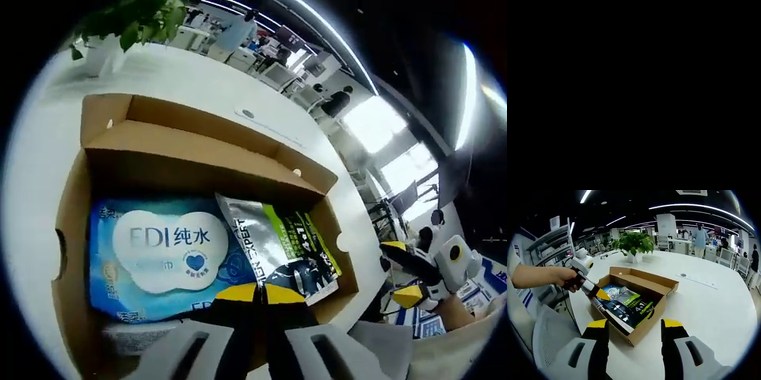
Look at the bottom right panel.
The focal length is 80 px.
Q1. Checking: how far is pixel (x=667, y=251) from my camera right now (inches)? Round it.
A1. ~120 inches

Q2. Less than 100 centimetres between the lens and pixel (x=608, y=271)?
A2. yes

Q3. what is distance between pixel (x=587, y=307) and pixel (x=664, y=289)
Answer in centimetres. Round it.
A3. ~36 centimetres

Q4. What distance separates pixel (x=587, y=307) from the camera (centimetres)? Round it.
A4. ~35 centimetres

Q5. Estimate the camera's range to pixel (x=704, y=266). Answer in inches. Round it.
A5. ~21 inches

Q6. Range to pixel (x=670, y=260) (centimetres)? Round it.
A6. ~70 centimetres

